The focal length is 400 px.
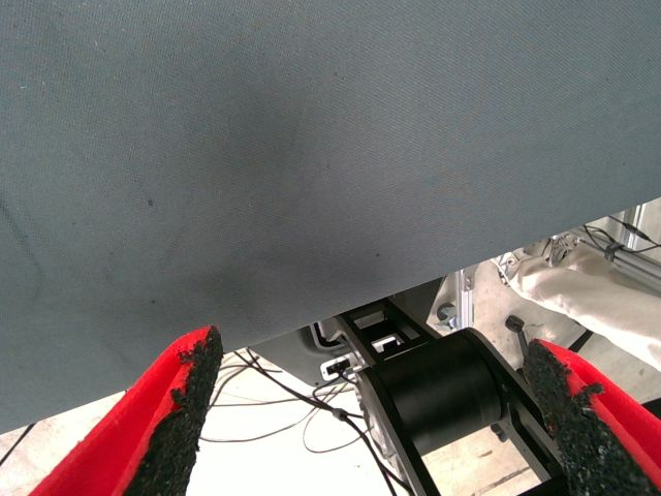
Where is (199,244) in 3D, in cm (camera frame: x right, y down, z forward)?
(-6.0, -0.3, 17.6)

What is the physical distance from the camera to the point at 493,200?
0.214 m

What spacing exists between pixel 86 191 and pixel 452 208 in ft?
0.544

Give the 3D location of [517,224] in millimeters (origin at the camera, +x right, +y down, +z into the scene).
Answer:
(102, -15, 226)

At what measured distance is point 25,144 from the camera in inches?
5.56

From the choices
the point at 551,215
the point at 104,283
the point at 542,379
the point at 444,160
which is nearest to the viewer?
the point at 542,379

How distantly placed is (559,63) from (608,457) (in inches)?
7.37

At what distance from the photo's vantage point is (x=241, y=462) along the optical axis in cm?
144.7

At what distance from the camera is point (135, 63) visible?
141 mm

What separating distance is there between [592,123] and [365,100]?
13.0 centimetres

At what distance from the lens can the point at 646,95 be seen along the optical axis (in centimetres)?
21.3

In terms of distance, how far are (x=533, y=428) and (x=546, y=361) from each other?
1.366 ft

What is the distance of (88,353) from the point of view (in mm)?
181

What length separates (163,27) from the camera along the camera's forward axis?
13.9cm

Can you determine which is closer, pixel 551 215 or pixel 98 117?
pixel 98 117

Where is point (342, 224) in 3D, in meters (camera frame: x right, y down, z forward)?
(0.002, -0.013, 0.193)

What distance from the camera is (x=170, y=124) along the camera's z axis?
6.00 inches

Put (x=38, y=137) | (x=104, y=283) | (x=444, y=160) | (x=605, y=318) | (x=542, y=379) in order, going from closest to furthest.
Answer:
(x=542, y=379)
(x=38, y=137)
(x=104, y=283)
(x=444, y=160)
(x=605, y=318)

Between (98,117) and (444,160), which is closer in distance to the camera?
(98,117)

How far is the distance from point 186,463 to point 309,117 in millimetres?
134

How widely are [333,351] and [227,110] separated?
857 mm

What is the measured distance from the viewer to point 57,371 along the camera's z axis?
0.180m

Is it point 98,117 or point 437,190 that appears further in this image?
point 437,190
